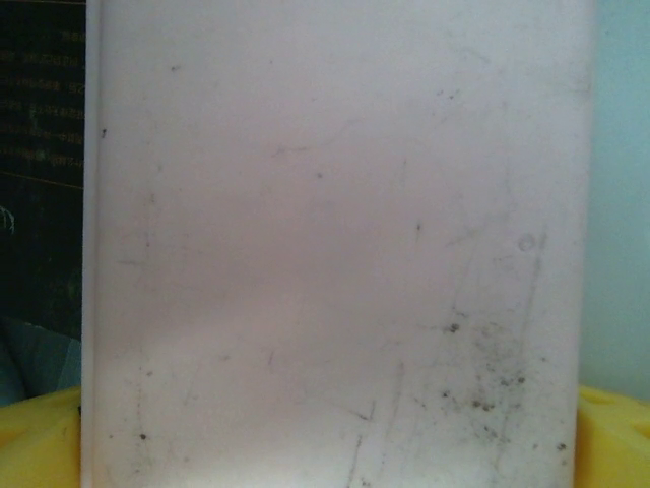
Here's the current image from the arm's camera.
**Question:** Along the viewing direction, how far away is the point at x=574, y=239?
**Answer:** Roughly 6.7 cm from the viewpoint.

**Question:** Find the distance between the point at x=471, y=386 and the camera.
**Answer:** About 6.9 cm from the camera.

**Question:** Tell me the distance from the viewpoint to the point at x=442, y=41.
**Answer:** The point at x=442, y=41 sits about 6.8 cm away.

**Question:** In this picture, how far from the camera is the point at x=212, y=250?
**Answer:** Somewhere near 7.4 cm.

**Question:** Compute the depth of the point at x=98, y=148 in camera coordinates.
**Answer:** 7.5 cm, roughly.

